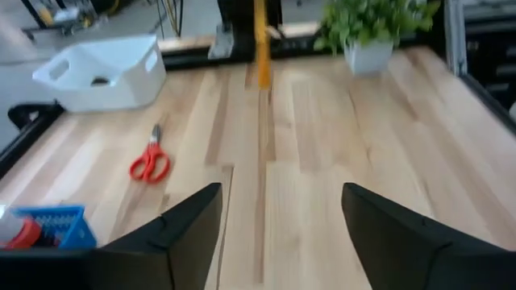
If this photo were flipped left-to-right, would the green plant appear to the right or left of the red scissors? left
If y grows downward from the top of the photo, does the green plant have a smaller y than the red scissors? yes
Between the red scissors and the green plant, which would min() with key set to pixel x return, the green plant or the red scissors? the red scissors
Treating the image as a 2D array with row 0 at the bottom, is the red scissors in a lower-numbered row than the green plant? yes
